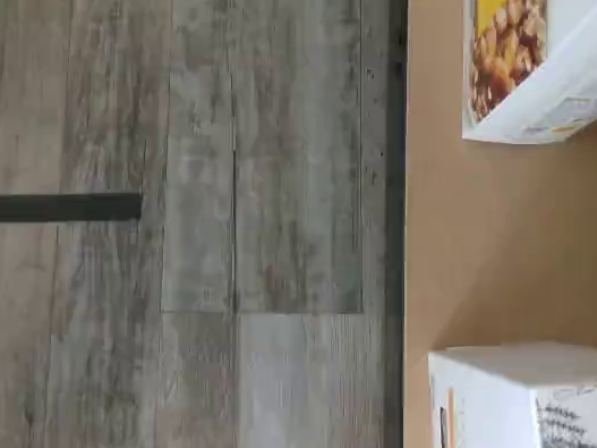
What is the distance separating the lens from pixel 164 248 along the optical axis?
46.4cm

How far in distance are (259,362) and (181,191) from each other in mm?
128

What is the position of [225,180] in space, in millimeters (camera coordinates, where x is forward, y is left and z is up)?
(471, 50, 30)

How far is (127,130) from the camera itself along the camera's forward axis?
47.4 cm

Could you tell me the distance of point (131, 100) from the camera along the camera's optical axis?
0.477m

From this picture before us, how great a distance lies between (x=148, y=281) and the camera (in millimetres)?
462

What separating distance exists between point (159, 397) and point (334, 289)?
13.6 centimetres

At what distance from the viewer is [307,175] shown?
472 millimetres

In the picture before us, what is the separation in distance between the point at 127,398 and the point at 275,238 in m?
0.144

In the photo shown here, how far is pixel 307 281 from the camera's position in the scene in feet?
1.517

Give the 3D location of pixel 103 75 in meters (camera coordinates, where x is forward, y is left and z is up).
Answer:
(0.480, 0.137, 0.104)

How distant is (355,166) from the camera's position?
474mm

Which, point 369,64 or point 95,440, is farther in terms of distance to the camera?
point 369,64

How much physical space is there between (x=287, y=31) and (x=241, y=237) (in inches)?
5.96

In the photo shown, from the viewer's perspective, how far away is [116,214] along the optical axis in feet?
1.532
